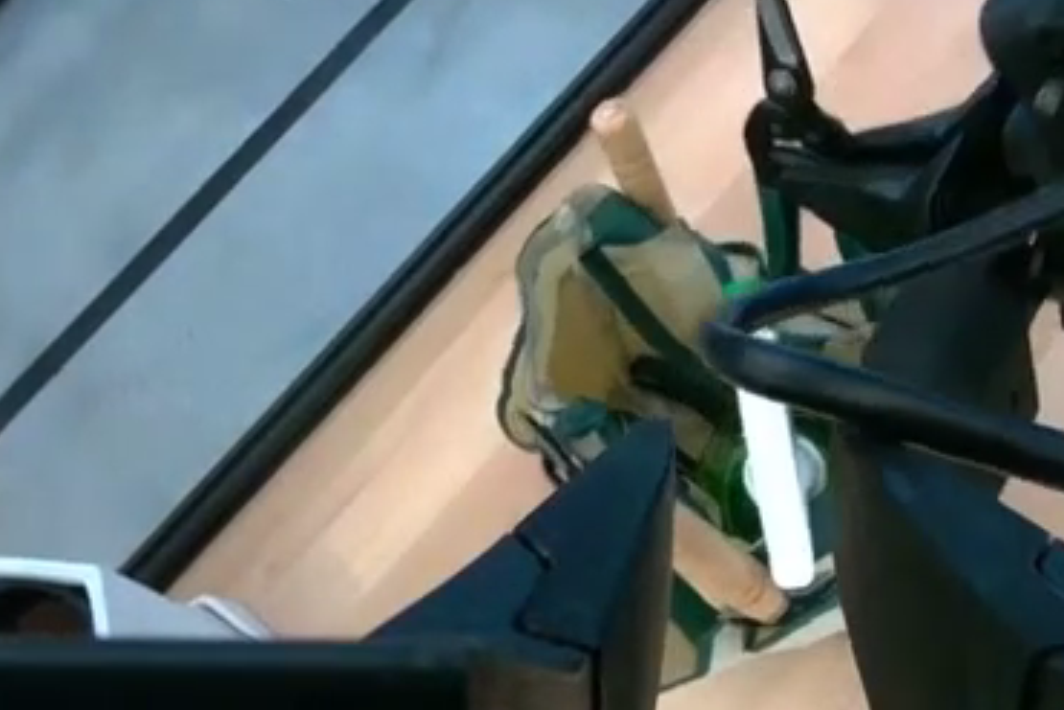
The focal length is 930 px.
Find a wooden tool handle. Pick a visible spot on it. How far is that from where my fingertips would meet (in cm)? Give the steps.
Where the fingertips would meet: pixel (747, 459), depth ≈ 11.0 cm
Wooden tool handle: pixel (616, 127), depth ≈ 34.7 cm
Forward = object depth − fingertip depth = 34.7 − 11.0 = 23.7 cm
Right of the fingertips ≈ -2.7 cm
Down from the fingertips ≈ -8.2 cm
Distance = √(forward² + right² + down²) = √(23.7² + (-2.7)² + (-8.2)²) = 25.2 cm
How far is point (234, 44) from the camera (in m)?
2.039
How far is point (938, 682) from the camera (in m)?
0.073
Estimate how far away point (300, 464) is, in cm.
52.8
